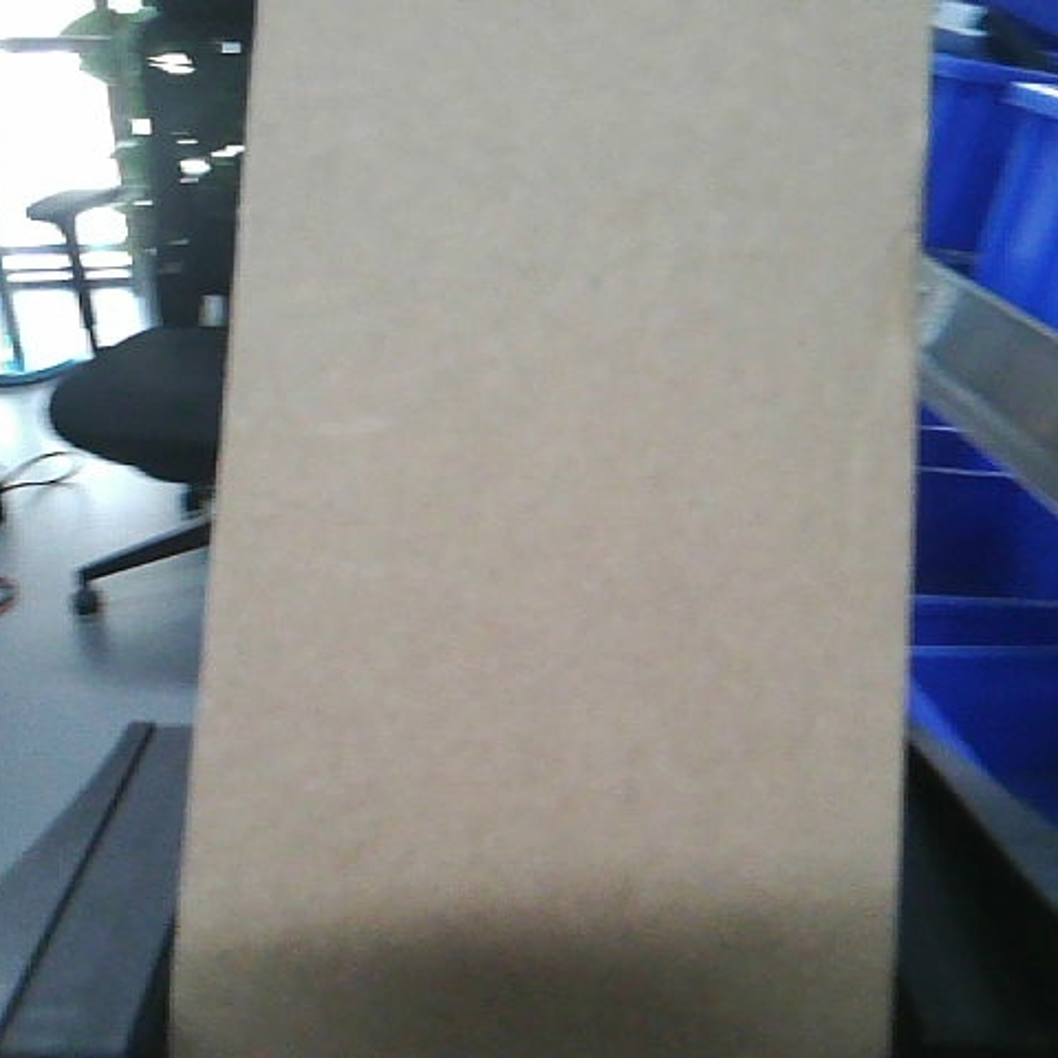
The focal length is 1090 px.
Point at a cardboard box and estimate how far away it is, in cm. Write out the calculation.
Location: (567, 508)
Edge pixels: (216, 516), (910, 542)
Size in pixels = √((910 - 216)² + (542 - 516)²) = 694 px
True size ≈ 4.8 cm
Distance from the camera = focal length × true size / size in pixels = 1090 × 4.8 / 694 = 7.5 cm
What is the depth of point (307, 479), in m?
0.07
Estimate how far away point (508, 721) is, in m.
0.07
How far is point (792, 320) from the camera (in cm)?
7.7
